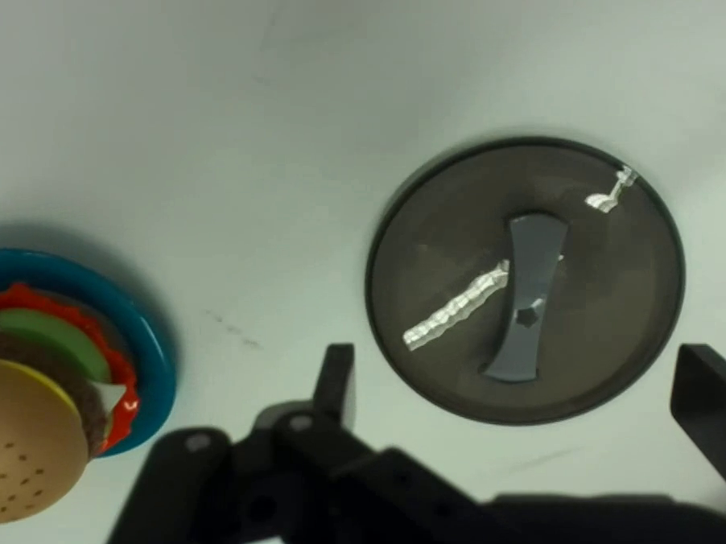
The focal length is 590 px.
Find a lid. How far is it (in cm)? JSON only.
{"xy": [526, 276], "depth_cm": 19.8}
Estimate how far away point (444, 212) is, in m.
0.203
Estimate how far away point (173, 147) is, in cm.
20.3
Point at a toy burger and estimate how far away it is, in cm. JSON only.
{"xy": [29, 391], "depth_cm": 18.4}
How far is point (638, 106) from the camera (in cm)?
18.9
